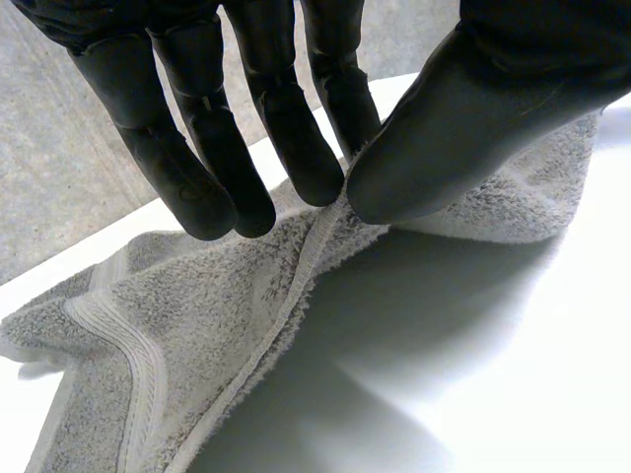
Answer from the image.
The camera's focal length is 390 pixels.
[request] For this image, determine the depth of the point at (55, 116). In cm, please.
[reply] 61.1 cm
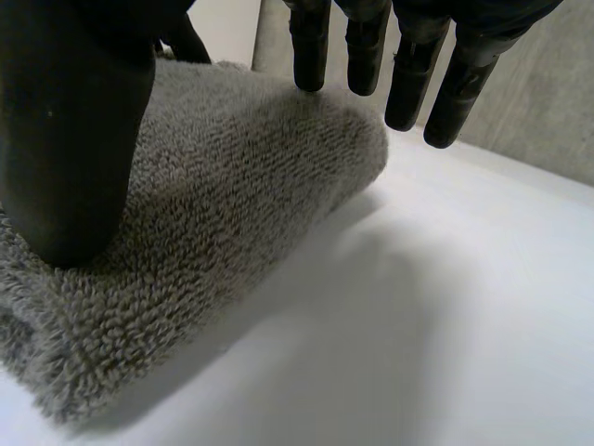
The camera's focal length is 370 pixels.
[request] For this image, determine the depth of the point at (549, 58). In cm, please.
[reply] 50.5 cm
